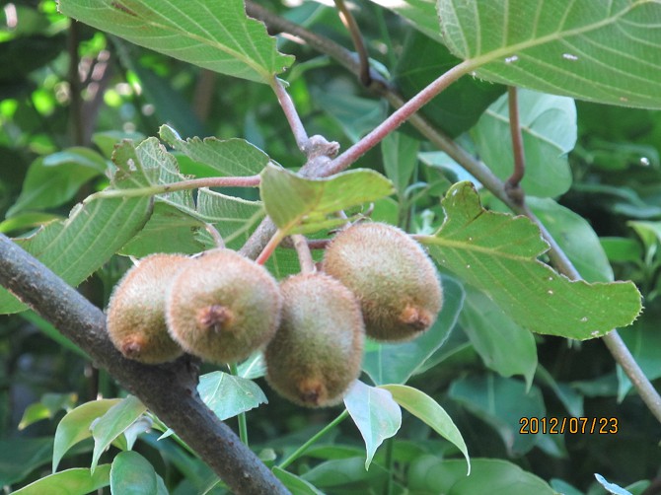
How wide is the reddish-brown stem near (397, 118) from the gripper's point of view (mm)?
Looks like 5 mm.

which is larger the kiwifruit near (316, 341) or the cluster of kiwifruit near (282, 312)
The cluster of kiwifruit is bigger.

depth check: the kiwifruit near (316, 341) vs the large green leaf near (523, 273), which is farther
It's the large green leaf.

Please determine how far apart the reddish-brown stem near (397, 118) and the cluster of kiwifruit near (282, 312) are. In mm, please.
Looks like 96 mm.

